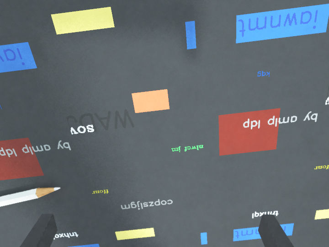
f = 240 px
Query: Given point [167, 16] and the pencil @ [25, 195], return the one farther from the camera. Tell me briefly.
Result: The pencil @ [25, 195], by depth.
Query: In the actual world, the pencil @ [25, 195] is how far from point [167, 16]? Tell me briefly.
Result: Straight line: 8.5 inches.
Query: i need the depth for point [267, 193]
Tell me briefly.
Result: Looks like 10.3 inches.
Query: Quick one: depth of point [273, 23]? Tell me briefly.
Result: Approximately 7.4 inches.
Query: How far into the scene is point [168, 216], counting from the camera? Tell me briefly.
Result: Depth: 10.8 inches.
